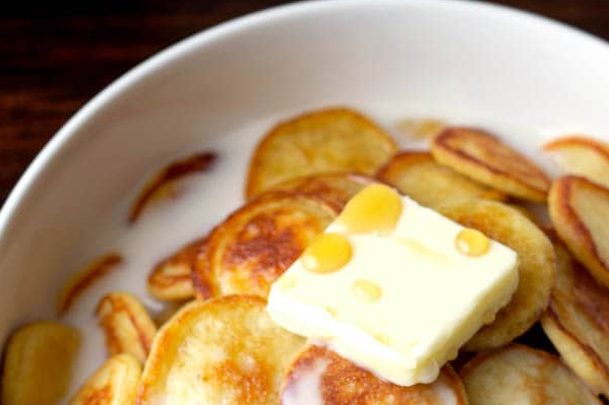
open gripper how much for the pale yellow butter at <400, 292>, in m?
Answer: 0.032 meters
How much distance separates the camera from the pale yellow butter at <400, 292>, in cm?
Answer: 37.2 centimeters
